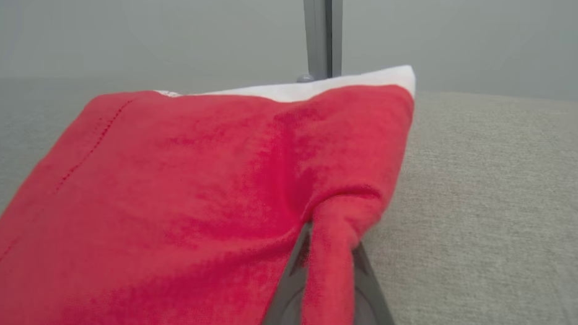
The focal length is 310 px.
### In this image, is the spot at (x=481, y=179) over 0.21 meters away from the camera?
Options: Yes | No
No

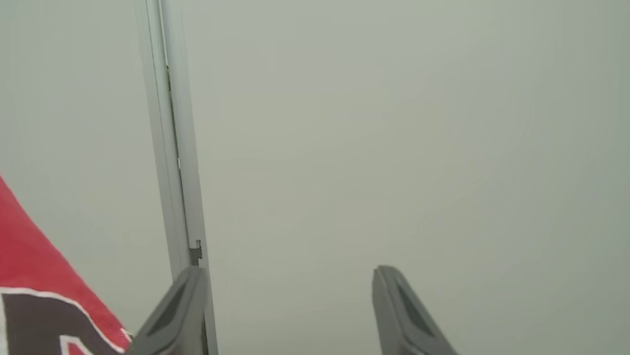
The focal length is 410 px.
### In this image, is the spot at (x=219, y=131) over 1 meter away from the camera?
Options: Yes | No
No

